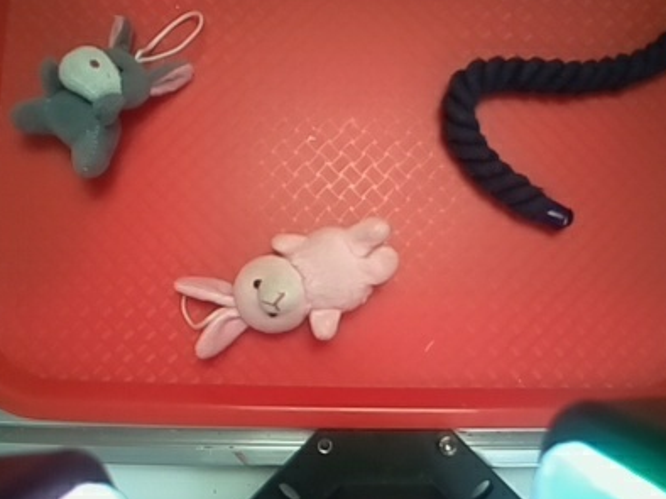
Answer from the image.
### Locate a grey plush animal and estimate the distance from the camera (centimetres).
column 88, row 104, 26.2 centimeters

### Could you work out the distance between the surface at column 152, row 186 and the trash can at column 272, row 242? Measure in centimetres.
I don't see the trash can anywhere in the frame.

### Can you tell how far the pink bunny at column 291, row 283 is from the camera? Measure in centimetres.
25.3 centimeters

